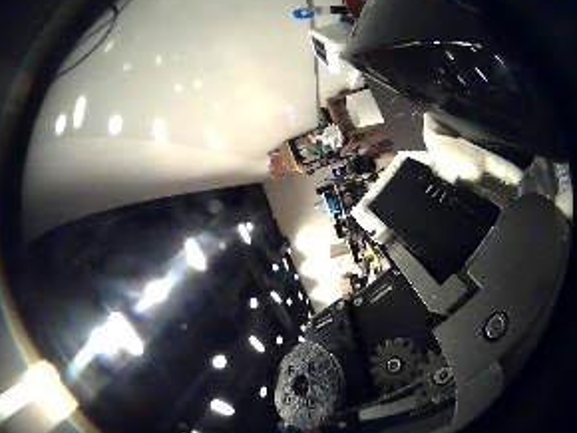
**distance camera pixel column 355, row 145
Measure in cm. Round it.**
131 centimetres

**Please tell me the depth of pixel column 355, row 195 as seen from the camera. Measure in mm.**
4115 millimetres

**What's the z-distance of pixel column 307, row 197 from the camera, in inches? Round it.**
233 inches

